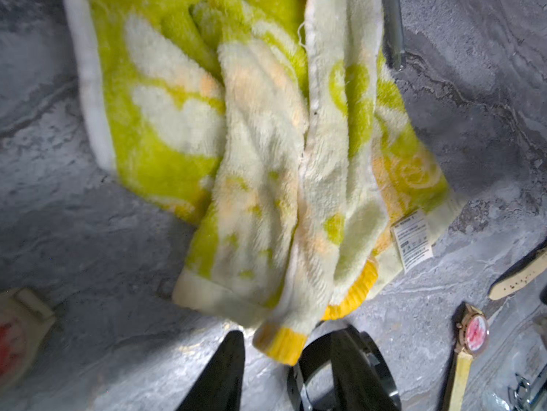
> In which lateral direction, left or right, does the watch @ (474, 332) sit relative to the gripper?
Right
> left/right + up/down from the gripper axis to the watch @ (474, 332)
Right 14.9 cm; down 8.6 cm
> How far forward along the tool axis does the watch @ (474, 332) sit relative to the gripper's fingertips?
About 7.2 cm
